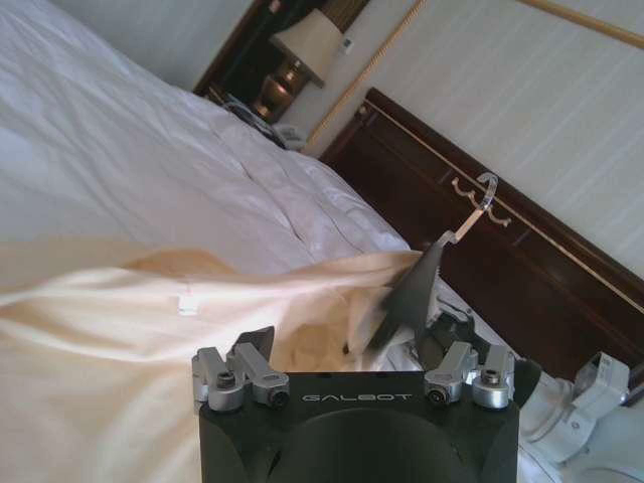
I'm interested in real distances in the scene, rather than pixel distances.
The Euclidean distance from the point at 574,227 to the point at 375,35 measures 5.6 feet.
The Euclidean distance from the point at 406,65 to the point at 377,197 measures 2.8 feet.
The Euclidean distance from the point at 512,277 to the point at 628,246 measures 1.5 feet.
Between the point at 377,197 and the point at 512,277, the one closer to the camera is the point at 512,277.
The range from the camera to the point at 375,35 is 8.3 feet.
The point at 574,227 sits 5.5 feet from the camera.
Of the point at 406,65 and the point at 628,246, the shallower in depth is the point at 628,246.
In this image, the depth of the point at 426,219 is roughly 6.7 feet.
